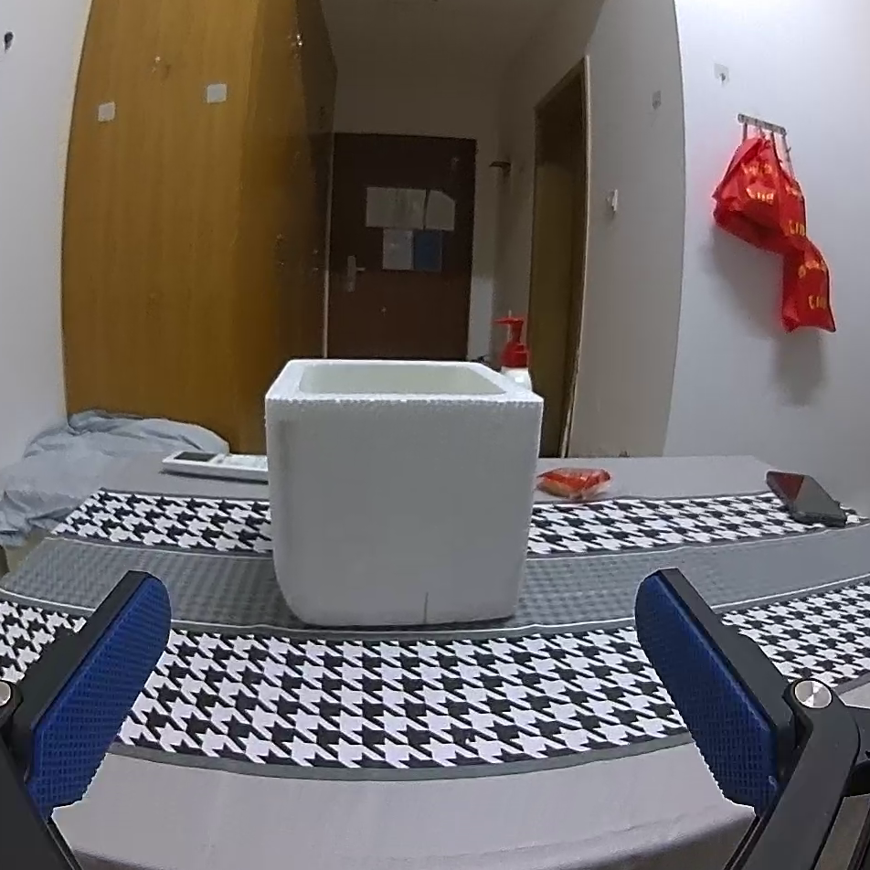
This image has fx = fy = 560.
Ignore everything else; how wide is the white foam box (centimeters)? Roughly is fine.
approx. 17 cm
Quick check: how far is the white remote near (251, 468) from the black-and-white houndstooth cloth near (241, 699) (centimeters)? Roughly is fine.
approx. 38 cm
Tell me which of the white foam box and the black-and-white houndstooth cloth near (241, 699) sits nearer to the lens.
the black-and-white houndstooth cloth
